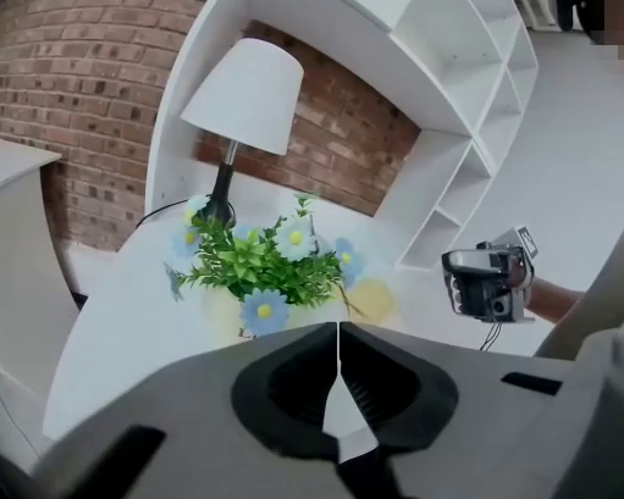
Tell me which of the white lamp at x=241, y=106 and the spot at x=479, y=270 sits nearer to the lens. The spot at x=479, y=270.
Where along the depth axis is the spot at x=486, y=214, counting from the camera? 544 mm.
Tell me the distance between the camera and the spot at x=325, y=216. 686 mm.
